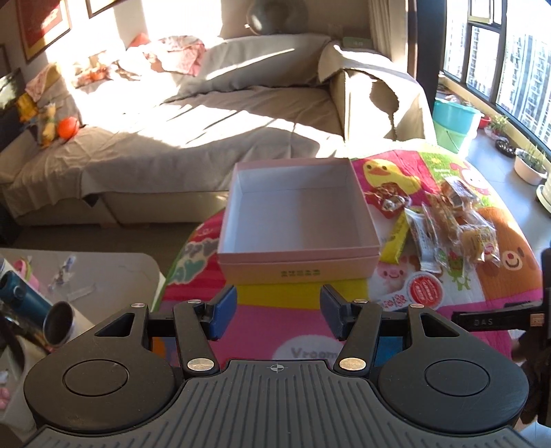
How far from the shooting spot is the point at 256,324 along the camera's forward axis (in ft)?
0.988

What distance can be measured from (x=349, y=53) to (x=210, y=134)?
2.126ft

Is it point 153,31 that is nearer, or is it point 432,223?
point 432,223

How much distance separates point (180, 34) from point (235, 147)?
937mm

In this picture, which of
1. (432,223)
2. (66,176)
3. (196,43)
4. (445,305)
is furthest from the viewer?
(196,43)

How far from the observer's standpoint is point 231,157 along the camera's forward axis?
849 mm

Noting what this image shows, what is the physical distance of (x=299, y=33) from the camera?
107.3 cm

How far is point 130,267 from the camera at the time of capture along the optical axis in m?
0.538

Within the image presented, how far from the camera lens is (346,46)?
39.60 inches

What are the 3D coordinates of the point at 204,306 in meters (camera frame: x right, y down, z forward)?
(-0.030, 0.033, 0.100)

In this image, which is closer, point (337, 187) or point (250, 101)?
point (337, 187)

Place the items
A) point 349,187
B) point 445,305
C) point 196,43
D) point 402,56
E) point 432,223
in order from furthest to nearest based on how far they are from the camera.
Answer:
point 196,43, point 402,56, point 349,187, point 432,223, point 445,305

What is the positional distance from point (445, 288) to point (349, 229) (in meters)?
0.175

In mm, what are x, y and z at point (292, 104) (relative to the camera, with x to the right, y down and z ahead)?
(65, -512, 977)

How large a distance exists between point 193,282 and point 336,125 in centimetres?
72.2

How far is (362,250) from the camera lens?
0.293 m

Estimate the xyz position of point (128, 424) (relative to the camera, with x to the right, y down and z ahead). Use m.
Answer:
(-0.031, 0.041, 0.035)

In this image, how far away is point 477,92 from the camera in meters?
2.127

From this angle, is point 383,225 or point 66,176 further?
point 66,176

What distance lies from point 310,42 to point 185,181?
36.17 inches

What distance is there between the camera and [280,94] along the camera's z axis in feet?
3.495

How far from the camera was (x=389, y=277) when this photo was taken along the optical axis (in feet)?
1.095

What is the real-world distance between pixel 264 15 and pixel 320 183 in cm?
119.9
